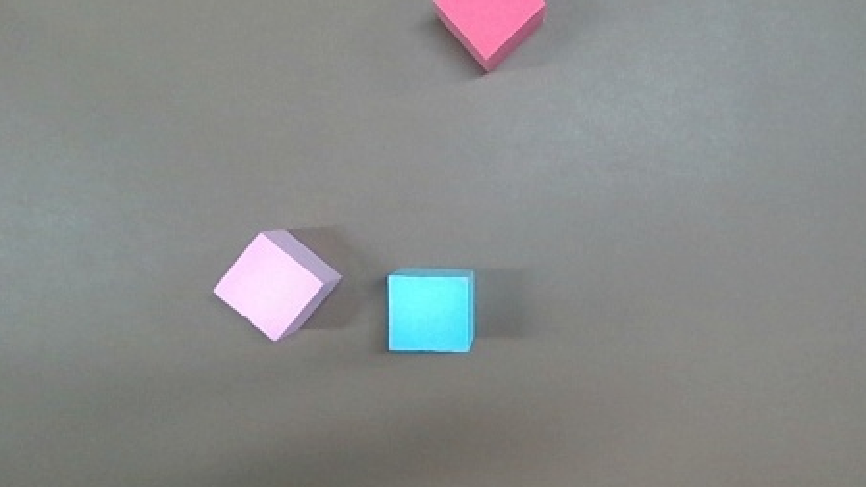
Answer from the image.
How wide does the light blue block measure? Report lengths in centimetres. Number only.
6.7
